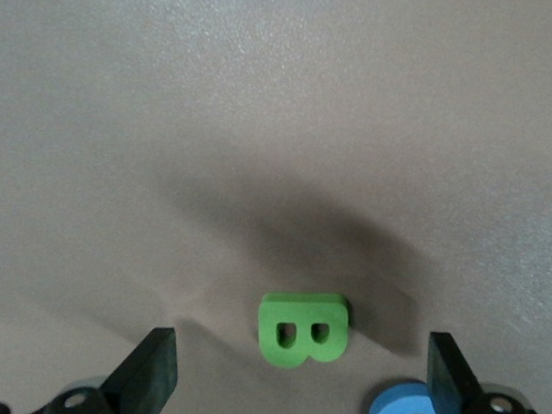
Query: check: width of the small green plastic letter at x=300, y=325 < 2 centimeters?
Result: No
